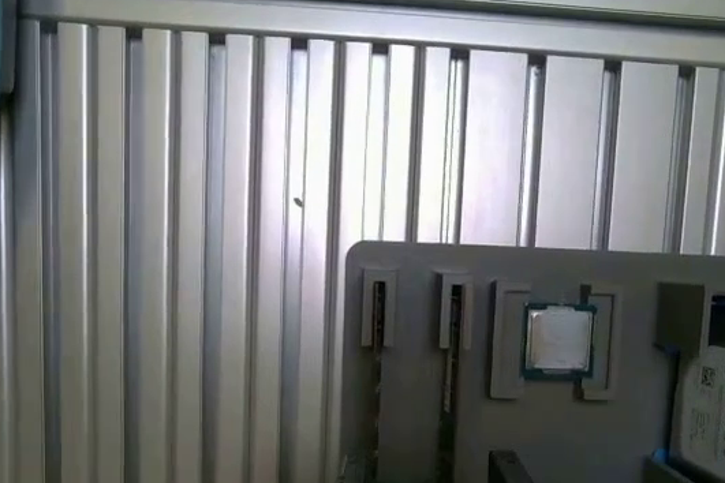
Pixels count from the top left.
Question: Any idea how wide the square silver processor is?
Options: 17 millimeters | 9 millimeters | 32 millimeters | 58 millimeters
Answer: 32 millimeters

